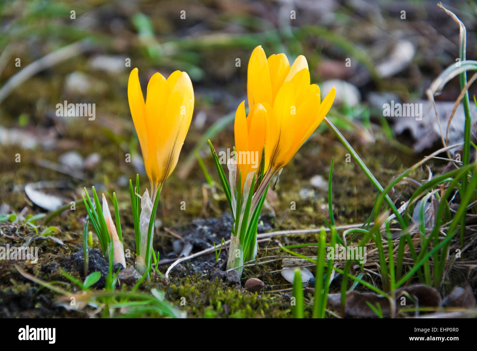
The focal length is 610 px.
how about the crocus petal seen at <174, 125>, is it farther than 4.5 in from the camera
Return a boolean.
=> true
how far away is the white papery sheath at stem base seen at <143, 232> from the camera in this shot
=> 8.7 in
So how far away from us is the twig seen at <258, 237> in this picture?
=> 10.3 in
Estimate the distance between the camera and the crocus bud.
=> 8.8 in
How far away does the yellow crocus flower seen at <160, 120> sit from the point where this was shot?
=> 8.3 in
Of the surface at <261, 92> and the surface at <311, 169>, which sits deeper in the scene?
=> the surface at <311, 169>
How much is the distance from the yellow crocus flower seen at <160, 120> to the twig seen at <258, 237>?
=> 3.0 in
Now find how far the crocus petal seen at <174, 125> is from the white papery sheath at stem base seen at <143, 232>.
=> 1.6 in
